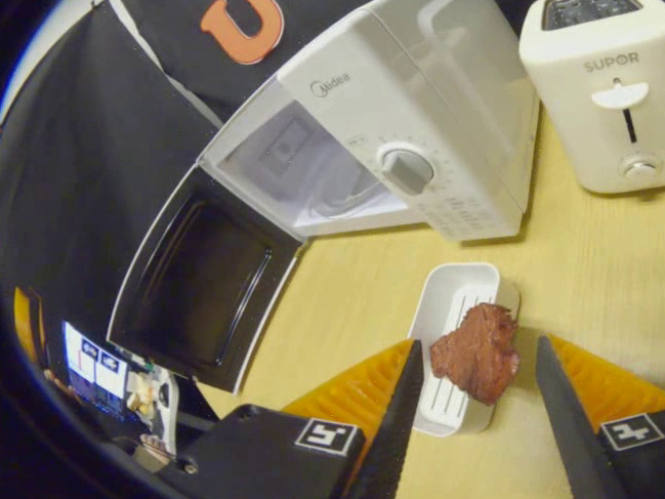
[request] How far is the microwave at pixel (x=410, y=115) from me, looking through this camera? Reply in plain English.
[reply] It's 7.3 in away.
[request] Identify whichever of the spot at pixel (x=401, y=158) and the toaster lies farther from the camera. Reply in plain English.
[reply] I'd go with the spot at pixel (x=401, y=158).
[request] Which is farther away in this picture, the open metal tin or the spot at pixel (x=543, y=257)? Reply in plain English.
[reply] I can't tell, because I don't see any open metal tin.
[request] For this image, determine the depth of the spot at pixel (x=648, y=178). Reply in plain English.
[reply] Close to 6.4 in.
